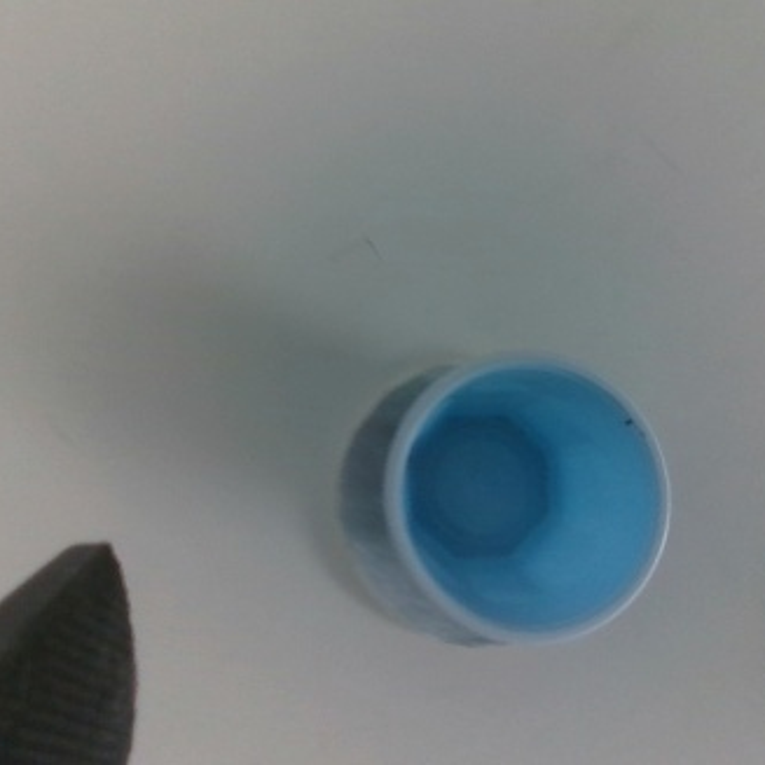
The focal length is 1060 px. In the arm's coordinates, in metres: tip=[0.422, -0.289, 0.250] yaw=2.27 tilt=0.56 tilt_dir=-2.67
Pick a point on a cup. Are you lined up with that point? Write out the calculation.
Cup: pixel (501, 504)
Spot straight below the gripper: (357, 552)
Error right in the picture ≈ 0.045 m
Error up in the picture ≈ 0.013 m
Picture right, in the arm's axes = (cos(yaw), sin(yaw)) = (cos(2.27), sin(2.27)) = (-0.644, 0.765)
Picture up, in the arm's axes = (-sin(yaw), cos(yaw)) = (-0.765, -0.644)
Move = error right × picture right + error up × picture up = 0.045 × (-0.644, 0.765) + 0.013 × (-0.765, -0.644) = (-0.039, 0.026) m
New position = tip + move = (0.422, -0.289) + (-0.039, 0.026) = (0.383, -0.263) m
Length of the move = √((-0.039)² + 0.026²) = 0.047 m
Lined up (within 0.02 m)? 0.047 ≥ 0.02, so no
